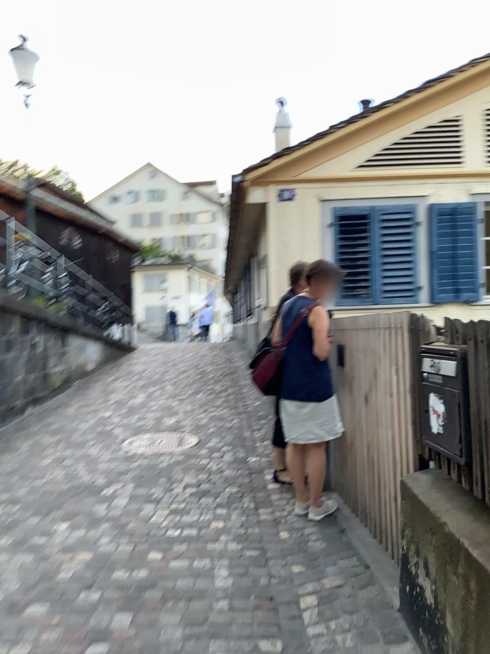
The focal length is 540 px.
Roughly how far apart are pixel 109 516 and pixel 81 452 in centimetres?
140

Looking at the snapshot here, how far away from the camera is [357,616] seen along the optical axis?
2271mm

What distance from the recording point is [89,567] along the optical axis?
9.01ft

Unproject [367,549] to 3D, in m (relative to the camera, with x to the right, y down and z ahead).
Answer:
(0.63, 1.17, 2.79)

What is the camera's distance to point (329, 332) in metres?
3.36

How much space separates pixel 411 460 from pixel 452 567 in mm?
601

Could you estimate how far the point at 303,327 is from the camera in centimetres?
337

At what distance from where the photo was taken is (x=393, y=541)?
245cm

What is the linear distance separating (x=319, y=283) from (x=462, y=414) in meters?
1.67

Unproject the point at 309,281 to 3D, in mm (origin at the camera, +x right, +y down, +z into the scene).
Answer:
(410, -245, 3441)

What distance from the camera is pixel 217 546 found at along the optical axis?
2979mm

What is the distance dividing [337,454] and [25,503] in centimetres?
208

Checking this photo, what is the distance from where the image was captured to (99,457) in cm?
453

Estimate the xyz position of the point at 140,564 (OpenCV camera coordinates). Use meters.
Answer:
(-0.53, 1.25, 2.78)

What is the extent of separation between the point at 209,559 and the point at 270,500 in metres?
0.86

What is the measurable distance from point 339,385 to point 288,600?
133 cm

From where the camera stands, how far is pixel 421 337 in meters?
2.11

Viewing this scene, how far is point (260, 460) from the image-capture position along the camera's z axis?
4504mm
